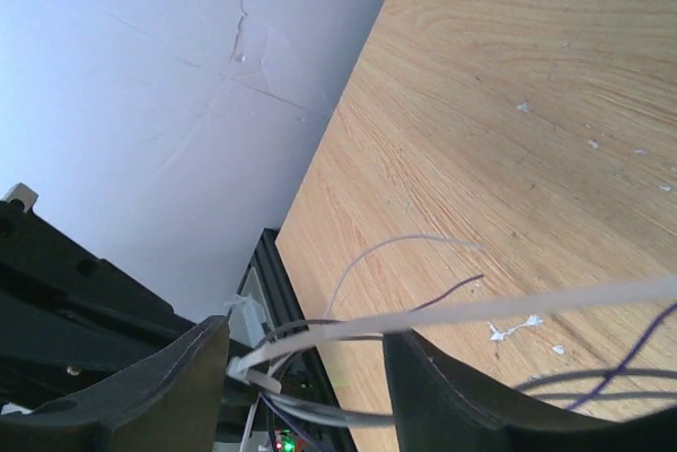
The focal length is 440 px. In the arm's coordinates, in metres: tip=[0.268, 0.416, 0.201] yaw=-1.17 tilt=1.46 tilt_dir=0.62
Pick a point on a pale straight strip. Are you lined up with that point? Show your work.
Pale straight strip: pixel (578, 298)
Spot straight below the gripper: (626, 379)
Gap right in the image ≈ -0.012 m
Gap up in the image ≈ 0.049 m
Image right, in the arm's axes = (cos(yaw), sin(yaw)) = (cos(-1.17), sin(-1.17)) = (0.390, -0.921)
Image up, in the arm's axes = (-sin(yaw), cos(yaw)) = (0.921, 0.390)
Move = gap right * image right + gap up * image up = -0.012 * (0.390, -0.921) + 0.049 * (0.921, 0.390) = (0.040, 0.030) m
New position = tip + move = (0.268, 0.416) + (0.040, 0.030) = (0.308, 0.446) m
Distance to move = sqrt(0.040^2 + 0.030^2) = 0.050 m
Lined up (within 0.02 m)? 0.050 >= 0.02, so no
